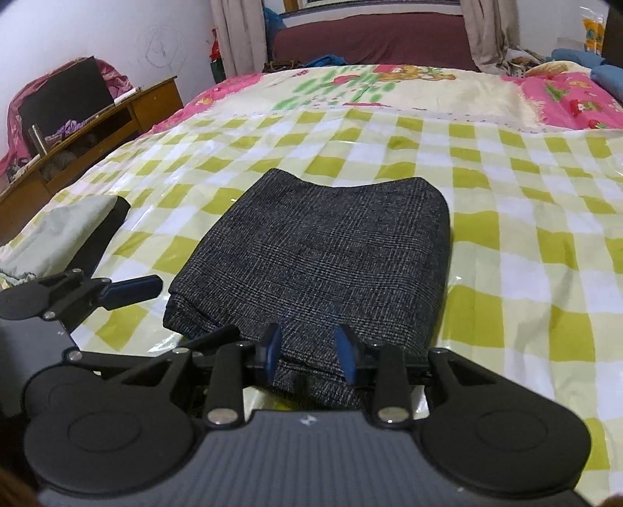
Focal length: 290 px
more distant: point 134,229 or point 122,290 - Point 134,229
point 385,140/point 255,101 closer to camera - Point 385,140
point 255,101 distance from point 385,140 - 523mm
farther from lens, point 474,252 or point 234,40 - Point 234,40
